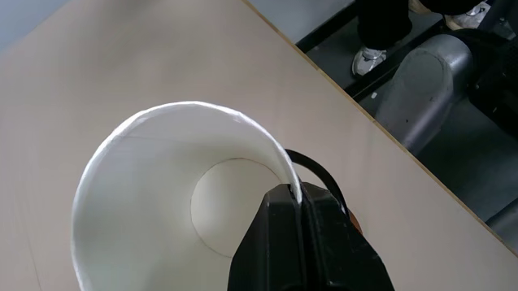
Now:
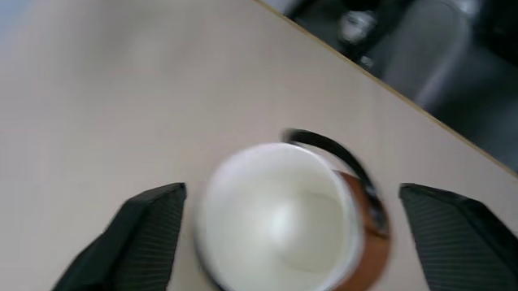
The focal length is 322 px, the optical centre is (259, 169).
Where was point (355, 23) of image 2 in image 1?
[369, 59]
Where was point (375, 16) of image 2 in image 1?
[387, 56]
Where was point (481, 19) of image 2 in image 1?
[466, 75]
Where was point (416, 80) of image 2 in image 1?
[405, 120]
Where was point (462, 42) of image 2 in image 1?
[447, 93]
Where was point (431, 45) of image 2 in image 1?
[420, 92]
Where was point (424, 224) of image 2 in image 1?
on the gripper
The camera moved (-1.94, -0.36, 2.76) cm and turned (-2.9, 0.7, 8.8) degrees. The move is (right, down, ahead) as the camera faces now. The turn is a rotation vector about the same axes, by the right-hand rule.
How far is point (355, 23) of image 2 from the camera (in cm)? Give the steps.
In image 1: (369, 59)
Lens distortion: small
With the camera's turn undone = (369, 59) rotated by (2.9, -0.7, -8.8) degrees = (347, 25)
Shift in x = 347 − 355 = -8 px, too small to triangulate
Depth ≈ 96.5 cm
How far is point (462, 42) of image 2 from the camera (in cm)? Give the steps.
In image 1: (447, 93)
Lens distortion: small
With the camera's turn undone = (447, 93) rotated by (2.9, -0.7, -8.8) degrees = (429, 48)
Shift in x = 429 − 462 = -33 px
Pixels from centre = 429 − 259 = 170 px
Depth = (focal length × move right − pixels from centre × move ahead) / shift = (322 × (-1.94) − 170 × 2.76) / (-33) = (-624.68 − 469.2) / (-33) = -1093.88 / (-33) = 33.1 cm
